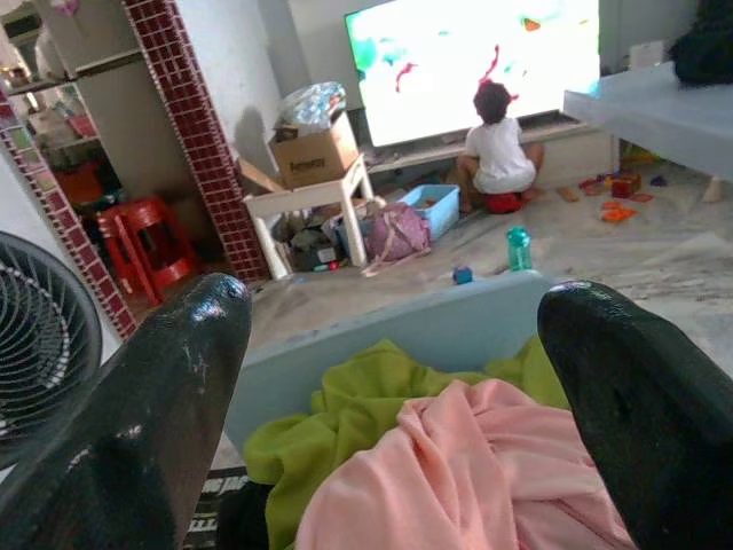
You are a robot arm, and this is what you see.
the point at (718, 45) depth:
54.5 centimetres
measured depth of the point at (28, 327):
52.0 centimetres
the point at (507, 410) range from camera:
32.9 centimetres
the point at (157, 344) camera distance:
6.6 centimetres
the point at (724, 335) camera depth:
110.7 centimetres
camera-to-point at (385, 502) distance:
22.3 centimetres
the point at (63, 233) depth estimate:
106.6 centimetres
